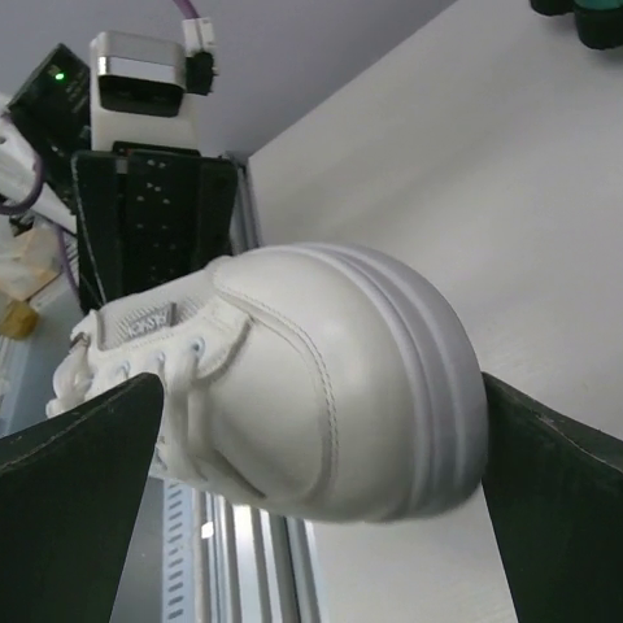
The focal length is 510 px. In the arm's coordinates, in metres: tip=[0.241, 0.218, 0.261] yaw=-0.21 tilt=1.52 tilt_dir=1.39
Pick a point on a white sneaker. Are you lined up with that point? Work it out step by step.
White sneaker: pixel (316, 366)
Spot straight below the gripper: (313, 384)
Error right in the picture ≈ 0.012 m
Error up in the picture ≈ -0.007 m (measured in the arm's xy plane; from this camera angle, the point appears above the landing spot)
Picture right, in the arm's axes = (cos(yaw), sin(yaw)) = (cos(-0.21), sin(-0.21)) = (0.978, -0.208)
Picture up, in the arm's axes = (-sin(yaw), cos(yaw)) = (0.208, 0.978)
Move = error right × picture right + error up × picture up = 0.012 × (0.978, -0.208) + (-0.007) × (0.208, 0.978) = (0.010, -0.009) m
New position = tip + move = (0.241, 0.218) + (0.010, -0.009) = (0.251, 0.209) m
Length of the move = √(0.010² + (-0.009)²) = 0.013 m
Lined up (within 0.02 m)? 0.013 < 0.02, so yes
